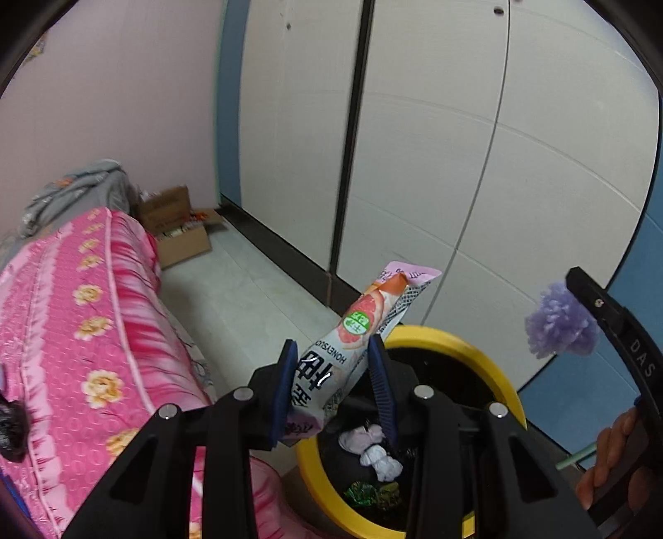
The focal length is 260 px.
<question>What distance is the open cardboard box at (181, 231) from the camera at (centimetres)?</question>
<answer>That's 120.3 cm.</answer>
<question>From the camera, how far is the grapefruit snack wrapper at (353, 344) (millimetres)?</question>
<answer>Roughly 111 mm from the viewpoint.</answer>
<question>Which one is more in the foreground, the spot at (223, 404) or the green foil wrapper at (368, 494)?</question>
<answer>That would be the spot at (223, 404).</answer>
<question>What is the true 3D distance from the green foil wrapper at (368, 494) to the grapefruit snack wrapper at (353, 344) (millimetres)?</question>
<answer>My estimate is 386 mm.</answer>
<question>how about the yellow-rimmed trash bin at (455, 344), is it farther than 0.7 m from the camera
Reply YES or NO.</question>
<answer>NO</answer>
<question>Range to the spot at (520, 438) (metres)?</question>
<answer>About 0.047 m from the camera.</answer>
